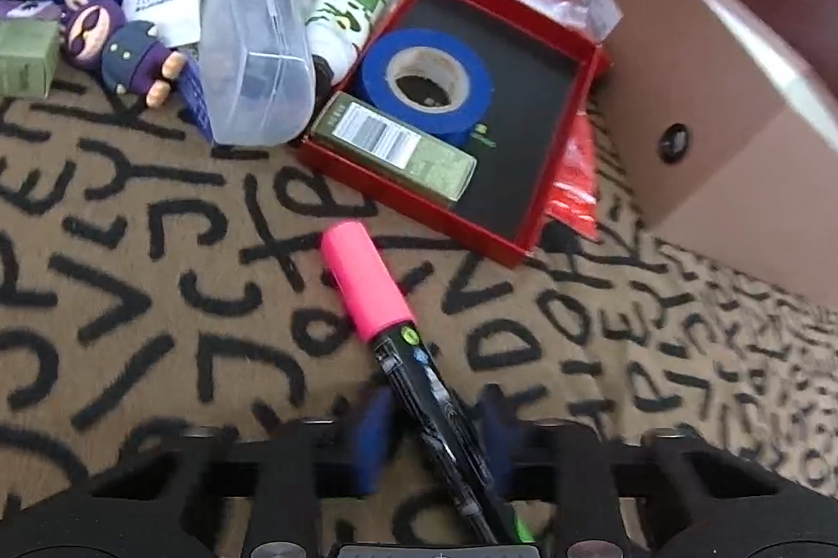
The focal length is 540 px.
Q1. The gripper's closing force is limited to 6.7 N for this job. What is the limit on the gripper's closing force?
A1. 6.7 N

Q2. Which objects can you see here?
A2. There is a black marker with a pink cap, a roll of blue tape, a red-edged tray, small green boxes, a clear plastic container and a small figurine on a lettered fabric.

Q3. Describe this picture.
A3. A gripper is positioned over a pink-capped marker on a brown fabric printed with black letters, with assorted small items behind it.

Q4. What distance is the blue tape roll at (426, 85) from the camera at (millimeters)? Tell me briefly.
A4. 228 mm from the camera.

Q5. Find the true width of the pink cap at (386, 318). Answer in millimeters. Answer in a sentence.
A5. I'd say 18 mm.

